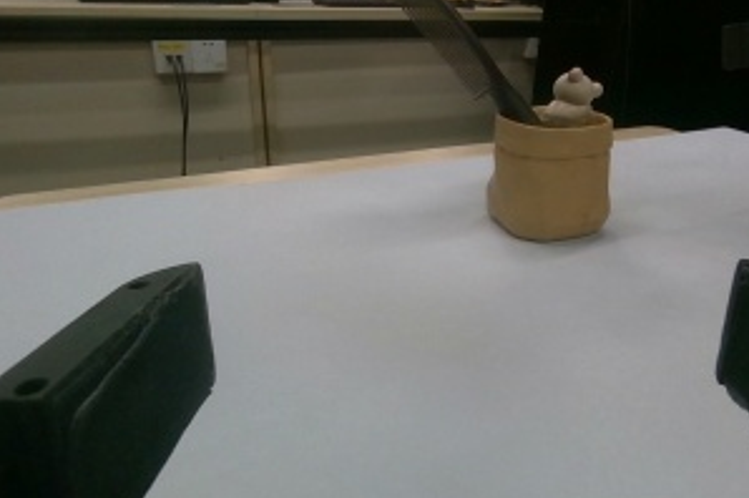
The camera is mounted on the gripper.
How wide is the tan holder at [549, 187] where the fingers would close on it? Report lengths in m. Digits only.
0.074
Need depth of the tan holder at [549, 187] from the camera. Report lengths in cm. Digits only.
35.2
